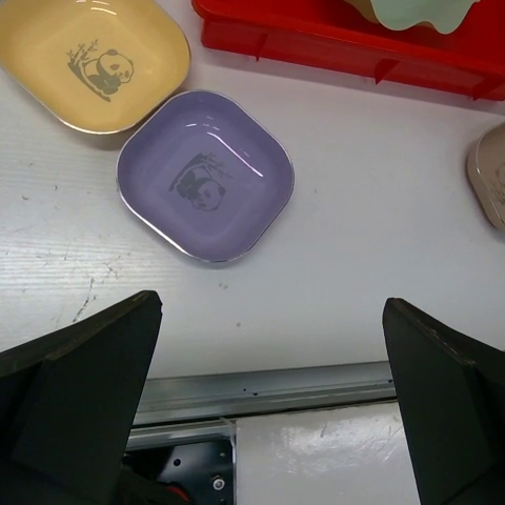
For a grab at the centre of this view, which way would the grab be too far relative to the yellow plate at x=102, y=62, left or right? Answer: right
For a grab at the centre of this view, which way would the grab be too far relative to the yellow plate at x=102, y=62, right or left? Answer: right
